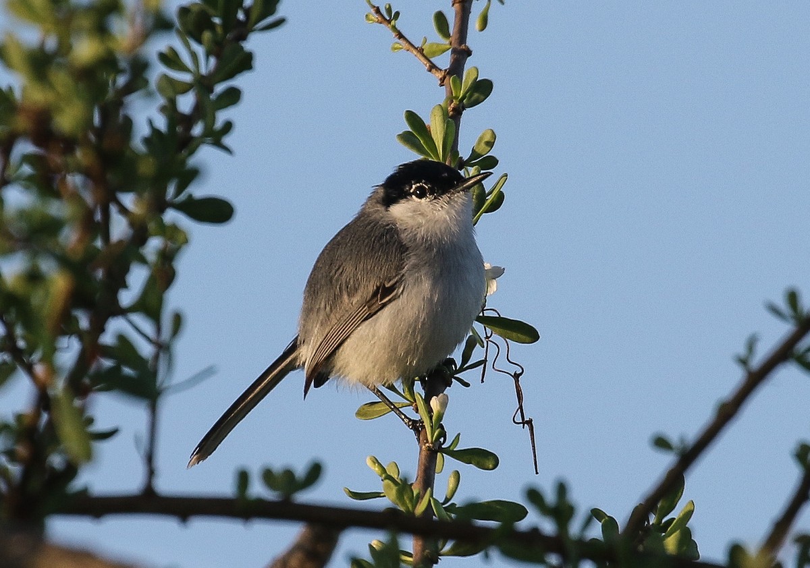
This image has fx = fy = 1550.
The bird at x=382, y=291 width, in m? around 0.042 metres
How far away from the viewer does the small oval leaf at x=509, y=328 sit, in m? around 0.331 metres
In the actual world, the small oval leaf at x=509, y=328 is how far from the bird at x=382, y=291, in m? around 0.069 metres
